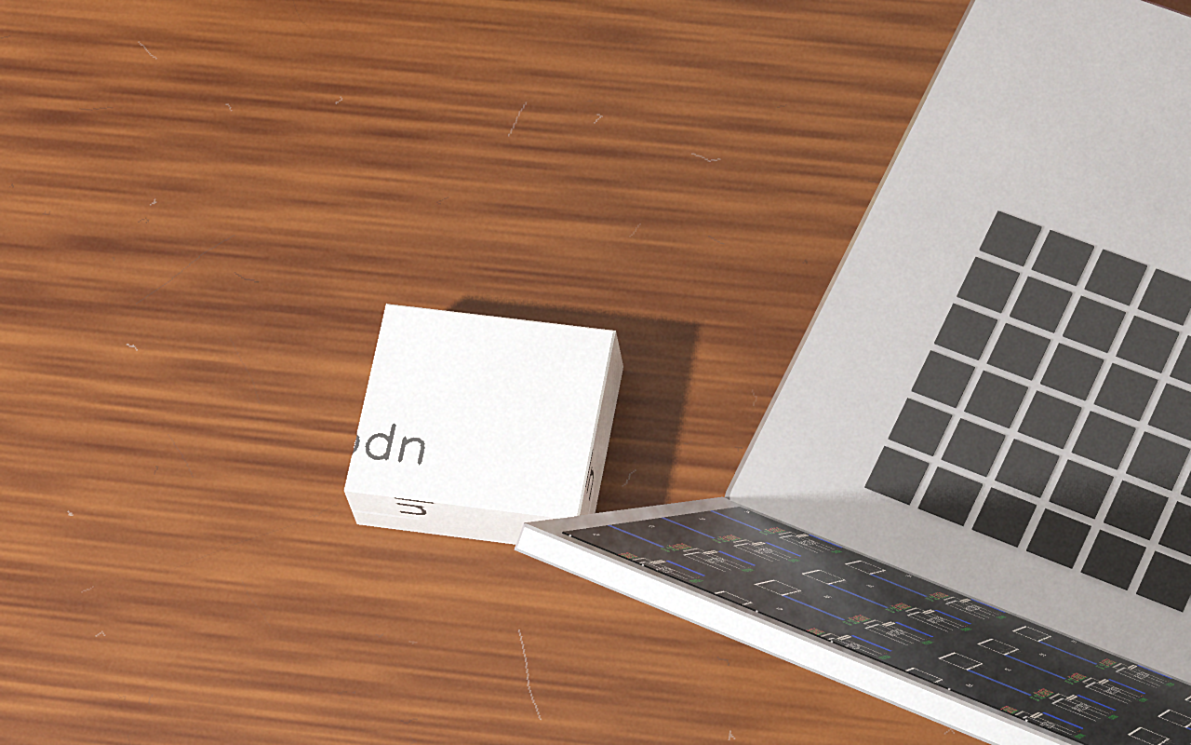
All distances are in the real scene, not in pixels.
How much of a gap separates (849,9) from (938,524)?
0.675 feet

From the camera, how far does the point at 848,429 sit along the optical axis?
4.067ft

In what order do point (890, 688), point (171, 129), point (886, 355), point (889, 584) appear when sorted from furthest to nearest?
point (171, 129) > point (886, 355) > point (889, 584) > point (890, 688)

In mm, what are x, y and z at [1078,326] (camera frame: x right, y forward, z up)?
(161, 1247, 15)

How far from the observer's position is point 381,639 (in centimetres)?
123.6

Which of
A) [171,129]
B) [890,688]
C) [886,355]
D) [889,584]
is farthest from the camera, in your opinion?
[171,129]

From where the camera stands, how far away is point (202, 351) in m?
1.29

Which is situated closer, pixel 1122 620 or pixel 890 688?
pixel 890 688

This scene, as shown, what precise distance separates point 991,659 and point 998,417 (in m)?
0.17

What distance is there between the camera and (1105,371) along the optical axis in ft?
4.07

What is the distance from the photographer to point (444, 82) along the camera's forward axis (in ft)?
4.36

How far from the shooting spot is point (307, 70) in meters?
1.33

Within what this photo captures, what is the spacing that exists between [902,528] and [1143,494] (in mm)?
79

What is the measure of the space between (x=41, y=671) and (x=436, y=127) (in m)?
0.24

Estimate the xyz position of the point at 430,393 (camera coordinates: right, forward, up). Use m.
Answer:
(-0.055, 1.242, -0.007)

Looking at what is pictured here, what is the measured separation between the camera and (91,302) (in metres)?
1.30

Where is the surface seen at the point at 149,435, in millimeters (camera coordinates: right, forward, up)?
(-152, 1278, -21)

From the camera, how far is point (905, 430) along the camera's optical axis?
123.6 cm

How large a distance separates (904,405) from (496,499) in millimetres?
139

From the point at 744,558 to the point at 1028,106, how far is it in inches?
9.89

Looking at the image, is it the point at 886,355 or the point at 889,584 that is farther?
the point at 886,355

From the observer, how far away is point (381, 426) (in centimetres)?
123.8
